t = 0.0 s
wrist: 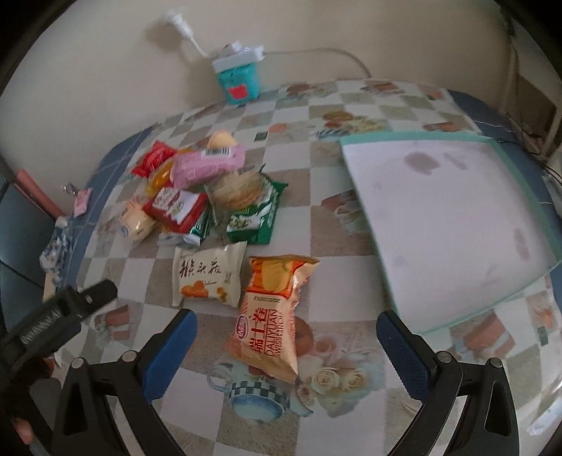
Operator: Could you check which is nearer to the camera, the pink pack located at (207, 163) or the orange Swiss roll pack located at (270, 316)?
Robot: The orange Swiss roll pack
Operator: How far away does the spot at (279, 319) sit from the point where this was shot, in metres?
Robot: 0.143 m
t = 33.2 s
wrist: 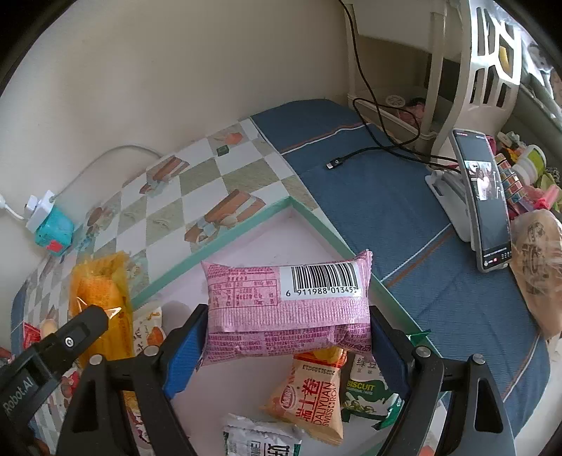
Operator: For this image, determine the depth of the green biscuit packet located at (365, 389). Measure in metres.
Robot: 0.116 m
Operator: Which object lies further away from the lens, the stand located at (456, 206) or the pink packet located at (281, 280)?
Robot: The stand
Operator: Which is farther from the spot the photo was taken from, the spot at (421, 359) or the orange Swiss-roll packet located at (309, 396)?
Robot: The orange Swiss-roll packet located at (309, 396)
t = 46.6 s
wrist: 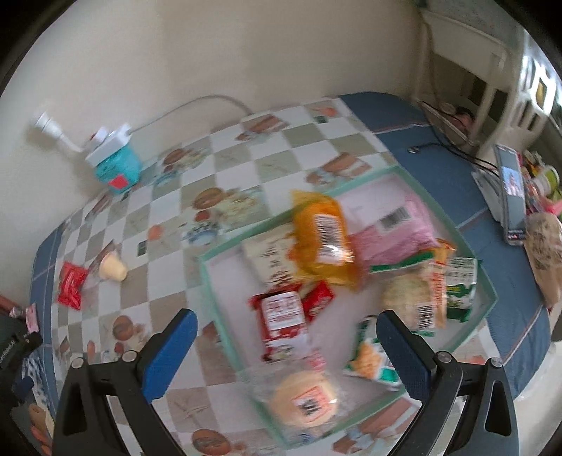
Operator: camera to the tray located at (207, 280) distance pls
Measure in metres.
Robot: 0.225 m
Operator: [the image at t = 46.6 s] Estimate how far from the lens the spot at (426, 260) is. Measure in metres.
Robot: 0.169 m
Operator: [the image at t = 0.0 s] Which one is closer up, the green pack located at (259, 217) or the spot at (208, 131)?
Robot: The green pack located at (259, 217)
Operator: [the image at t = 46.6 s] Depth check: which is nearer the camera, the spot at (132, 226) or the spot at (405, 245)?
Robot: The spot at (405, 245)
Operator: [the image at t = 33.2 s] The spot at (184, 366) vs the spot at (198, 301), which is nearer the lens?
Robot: The spot at (184, 366)
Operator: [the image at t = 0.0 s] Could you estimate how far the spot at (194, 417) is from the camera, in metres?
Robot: 0.140 m
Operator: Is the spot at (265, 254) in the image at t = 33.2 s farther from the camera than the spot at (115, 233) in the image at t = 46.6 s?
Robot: Nope
